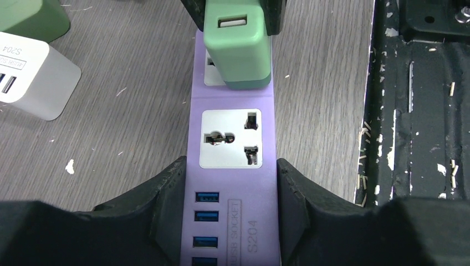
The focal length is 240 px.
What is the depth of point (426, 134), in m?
0.15
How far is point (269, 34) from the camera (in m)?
0.11
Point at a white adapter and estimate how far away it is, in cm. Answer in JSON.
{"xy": [40, 75], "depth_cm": 15.8}
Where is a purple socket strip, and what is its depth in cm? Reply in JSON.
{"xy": [245, 230], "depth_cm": 11.6}
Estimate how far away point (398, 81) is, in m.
0.16
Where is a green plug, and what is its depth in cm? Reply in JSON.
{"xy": [237, 40], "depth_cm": 9.8}
